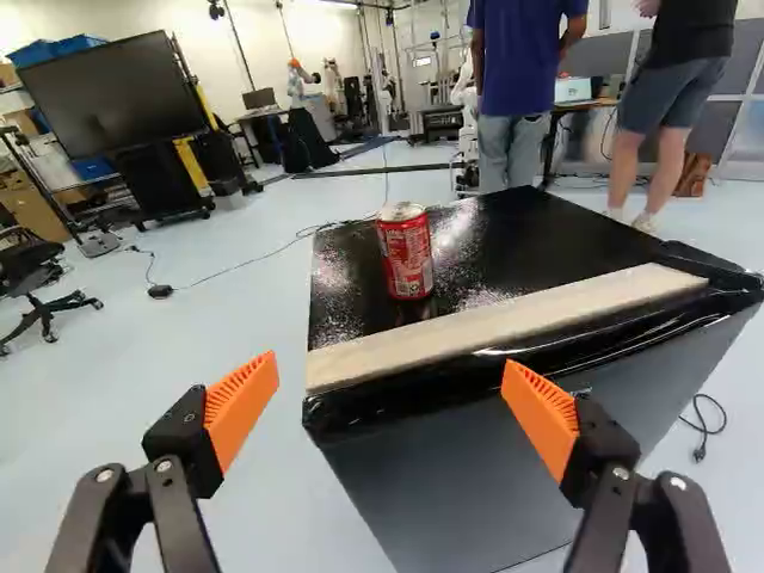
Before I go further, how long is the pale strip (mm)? Probably 424 mm.
